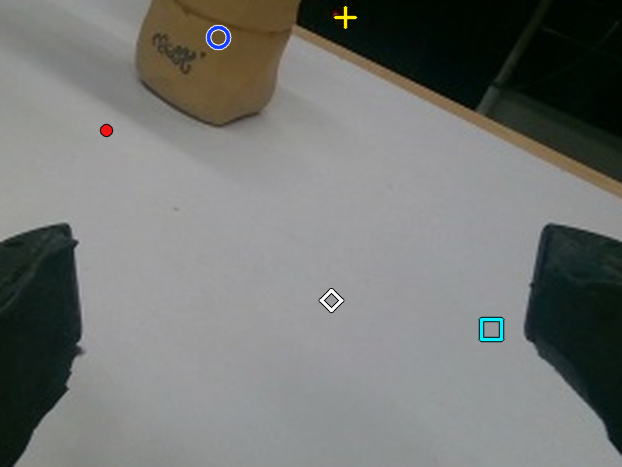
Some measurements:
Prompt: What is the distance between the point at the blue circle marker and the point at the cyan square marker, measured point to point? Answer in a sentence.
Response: I get 19.0 centimeters.

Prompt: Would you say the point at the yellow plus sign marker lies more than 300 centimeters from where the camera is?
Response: nope

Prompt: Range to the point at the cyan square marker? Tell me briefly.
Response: Somewhere near 23.0 centimeters.

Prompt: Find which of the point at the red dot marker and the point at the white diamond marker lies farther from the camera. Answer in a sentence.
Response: It would be the point at the red dot marker.

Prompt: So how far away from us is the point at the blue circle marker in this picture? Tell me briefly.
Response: 26.1 centimeters or so.

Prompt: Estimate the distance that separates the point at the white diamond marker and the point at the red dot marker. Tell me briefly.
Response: Somewhere around 14.3 centimeters.

